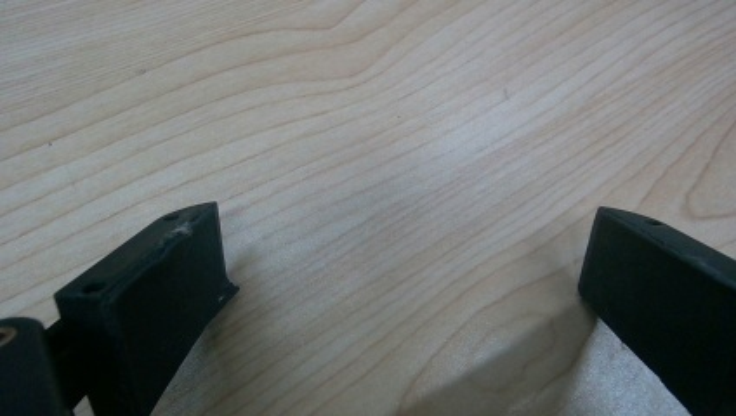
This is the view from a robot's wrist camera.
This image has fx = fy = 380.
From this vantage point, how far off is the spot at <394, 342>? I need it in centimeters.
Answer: 9.4 cm or so.
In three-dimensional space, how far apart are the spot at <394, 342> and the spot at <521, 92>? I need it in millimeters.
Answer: roughly 90 mm
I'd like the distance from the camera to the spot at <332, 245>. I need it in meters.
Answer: The spot at <332, 245> sits about 0.104 m away.
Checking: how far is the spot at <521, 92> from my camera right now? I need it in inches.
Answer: I'd say 4.9 in.
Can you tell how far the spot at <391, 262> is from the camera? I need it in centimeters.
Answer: Maybe 10.2 cm.
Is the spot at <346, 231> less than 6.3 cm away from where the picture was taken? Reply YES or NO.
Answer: NO
